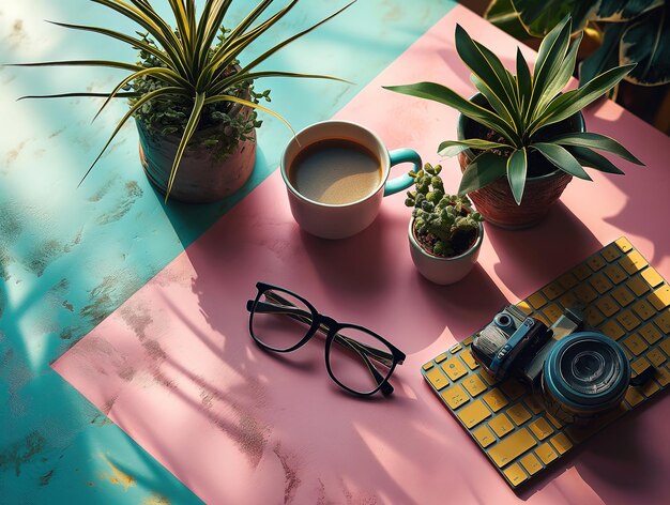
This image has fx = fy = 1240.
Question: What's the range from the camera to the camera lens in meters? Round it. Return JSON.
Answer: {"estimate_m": 0.95}

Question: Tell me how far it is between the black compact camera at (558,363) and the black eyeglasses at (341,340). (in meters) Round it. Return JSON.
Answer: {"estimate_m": 0.18}

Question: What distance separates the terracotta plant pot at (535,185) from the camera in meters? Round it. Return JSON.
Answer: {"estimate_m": 0.99}

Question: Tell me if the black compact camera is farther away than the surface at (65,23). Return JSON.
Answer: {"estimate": false}

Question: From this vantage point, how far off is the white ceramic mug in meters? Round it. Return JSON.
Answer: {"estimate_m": 1.02}

